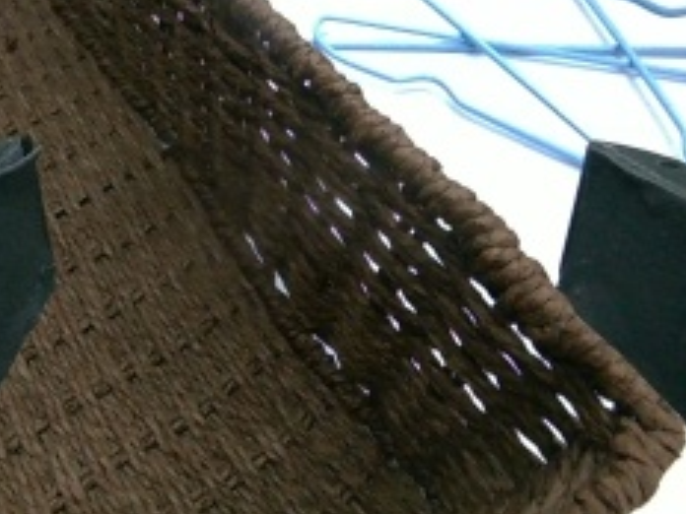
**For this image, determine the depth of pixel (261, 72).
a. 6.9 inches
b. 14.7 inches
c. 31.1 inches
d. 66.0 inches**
a.

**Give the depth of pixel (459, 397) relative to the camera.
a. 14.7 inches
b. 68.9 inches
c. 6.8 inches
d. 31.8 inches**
c.

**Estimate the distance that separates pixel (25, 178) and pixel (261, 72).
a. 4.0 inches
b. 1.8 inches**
a.

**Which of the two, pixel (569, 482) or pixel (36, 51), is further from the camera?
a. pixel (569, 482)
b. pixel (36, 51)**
b.

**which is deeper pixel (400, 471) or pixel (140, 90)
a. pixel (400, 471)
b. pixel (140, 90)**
b.

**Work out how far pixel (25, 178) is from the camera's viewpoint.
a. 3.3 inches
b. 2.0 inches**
a.

